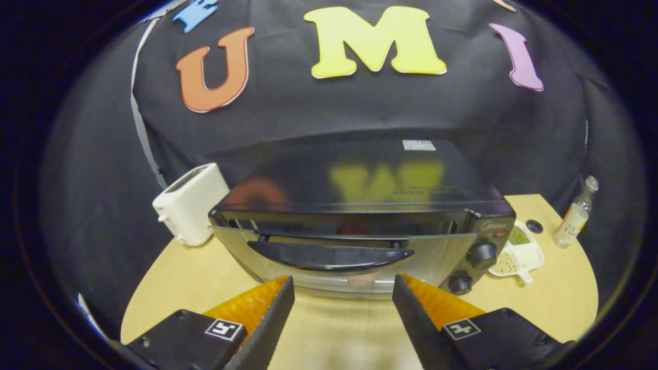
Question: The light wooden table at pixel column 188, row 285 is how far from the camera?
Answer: 0.299 meters

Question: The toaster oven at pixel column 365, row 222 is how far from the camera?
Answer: 0.167 meters

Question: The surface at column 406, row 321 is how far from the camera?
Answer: 0.090 meters

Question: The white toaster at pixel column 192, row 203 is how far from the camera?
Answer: 0.412 meters

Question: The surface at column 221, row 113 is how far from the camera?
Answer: 0.527 meters

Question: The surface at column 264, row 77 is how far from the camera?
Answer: 0.474 meters

